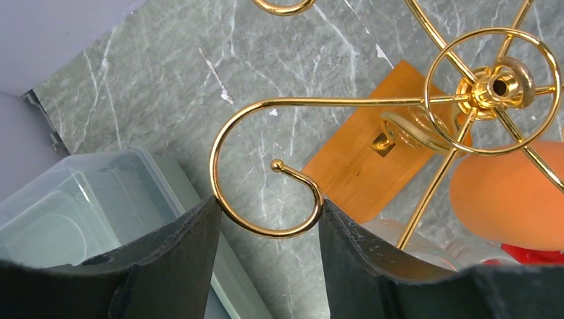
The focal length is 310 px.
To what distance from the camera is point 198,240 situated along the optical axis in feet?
0.343

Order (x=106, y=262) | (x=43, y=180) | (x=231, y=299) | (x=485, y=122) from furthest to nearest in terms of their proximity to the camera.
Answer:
(x=485, y=122)
(x=231, y=299)
(x=43, y=180)
(x=106, y=262)

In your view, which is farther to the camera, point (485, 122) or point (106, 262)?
point (485, 122)

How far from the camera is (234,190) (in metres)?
0.481

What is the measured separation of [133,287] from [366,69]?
1.495 feet

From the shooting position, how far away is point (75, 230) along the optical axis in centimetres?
28.4

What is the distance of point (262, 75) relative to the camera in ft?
1.574

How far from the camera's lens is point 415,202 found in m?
0.446

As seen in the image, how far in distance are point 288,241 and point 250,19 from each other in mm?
344

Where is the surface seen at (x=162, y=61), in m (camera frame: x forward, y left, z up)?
(0.502, 0.192, 0.156)

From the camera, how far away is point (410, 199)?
1.465ft

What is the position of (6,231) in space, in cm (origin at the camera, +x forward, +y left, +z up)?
(29.3, 26.3, -6.9)

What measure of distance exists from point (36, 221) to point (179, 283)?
28.6cm

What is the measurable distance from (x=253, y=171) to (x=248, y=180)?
0.61 inches

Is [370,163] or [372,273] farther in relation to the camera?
[370,163]

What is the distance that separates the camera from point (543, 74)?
428mm

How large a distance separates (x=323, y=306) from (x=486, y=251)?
24.2 cm

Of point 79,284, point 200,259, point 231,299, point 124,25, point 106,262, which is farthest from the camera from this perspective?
point 124,25

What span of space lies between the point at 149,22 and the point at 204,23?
0.092 metres

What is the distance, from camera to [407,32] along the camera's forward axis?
0.453 metres

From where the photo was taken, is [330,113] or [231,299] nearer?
[231,299]

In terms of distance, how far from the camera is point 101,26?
0.506 meters

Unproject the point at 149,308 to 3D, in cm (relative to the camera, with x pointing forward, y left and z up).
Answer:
(6.7, 2.9, -3.3)
